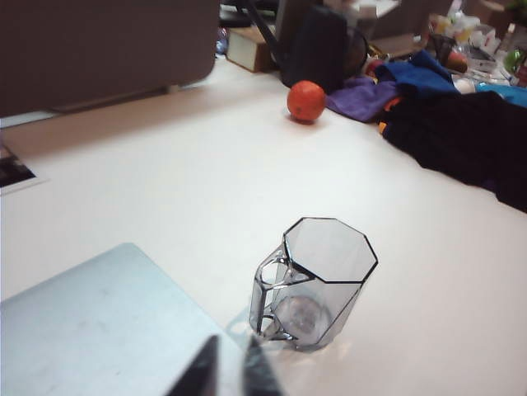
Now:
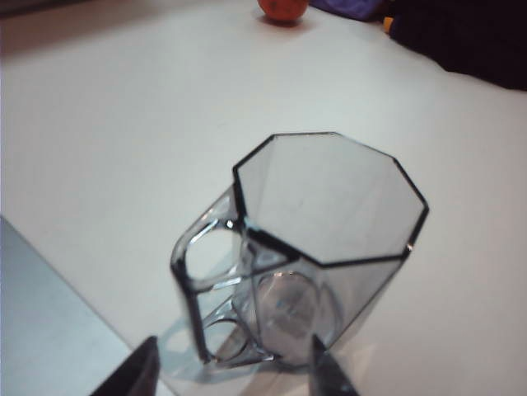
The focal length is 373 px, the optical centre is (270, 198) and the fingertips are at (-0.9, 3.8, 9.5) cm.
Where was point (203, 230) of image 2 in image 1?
[270, 262]
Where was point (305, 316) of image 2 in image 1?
[310, 321]
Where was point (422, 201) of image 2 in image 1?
[375, 258]
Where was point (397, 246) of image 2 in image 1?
[361, 278]
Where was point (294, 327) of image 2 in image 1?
[304, 327]
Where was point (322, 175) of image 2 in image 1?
[327, 240]
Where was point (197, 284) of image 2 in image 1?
[267, 285]
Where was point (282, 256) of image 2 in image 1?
[307, 276]
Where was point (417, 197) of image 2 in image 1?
[373, 256]
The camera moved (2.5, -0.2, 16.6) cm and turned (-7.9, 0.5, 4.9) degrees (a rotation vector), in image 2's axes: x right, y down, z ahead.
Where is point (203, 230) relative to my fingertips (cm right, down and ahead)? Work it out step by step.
In image 1: (270, 262)
Lens distortion: small
With the camera's turn undone = (270, 262) rotated by (7.9, -0.5, -4.9) degrees = (270, 210)
Shift in x = 270 - 203 = 67 px
Pixels from centre = 270 - 270 = 0 px
Depth = (focal length * move right - pixels from centre * move ahead) / shift = (373 * 2.5 - 0 * 16.6) / 67 = (932.5 - 0) / 67 = 932.5 / 67 = 13.9 cm
Right of the camera = (x - centre x) * depth / focal length = (203 - 270) * 13.9 / 373 = -2.5 cm
Down from the camera = (y - centre y) * depth / focal length = (230 - 198) * 13.9 / 373 = 1.2 cm
From the fingertips = (right, down, depth) - fingertips = (-2.5, 1.2, 13.9) - (-0.9, 3.8, 9.5) = (-1.6, -2.6, 4.4) cm
If I closed now, would that point be between the fingertips? no
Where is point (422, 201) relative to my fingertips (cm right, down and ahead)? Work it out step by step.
In image 1: (375, 258)
Lens distortion: small
With the camera's turn undone = (375, 258) rotated by (7.9, -0.5, -4.9) degrees = (373, 197)
Shift in x = 373 - 422 = -49 px
Pixels from centre = 373 - 270 = 103 px
Depth = (focal length * move right - pixels from centre * move ahead) / shift = (373 * 2.5 - 103 * 16.6) / (-49) = (932.5 - 1709.8) / (-49) = -777.3 / (-49) = 15.9 cm
Right of the camera = (x - centre x) * depth / focal length = (422 - 270) * 15.9 / 373 = 6.5 cm
Down from the camera = (y - centre y) * depth / focal length = (201 - 198) * 15.9 / 373 = 0.1 cm
From the fingertips = (right, down, depth) - fingertips = (6.5, 0.1, 15.9) - (-0.9, 3.8, 9.5) = (7.4, -3.7, 6.4) cm
If I closed now, would that point be between the fingertips? no
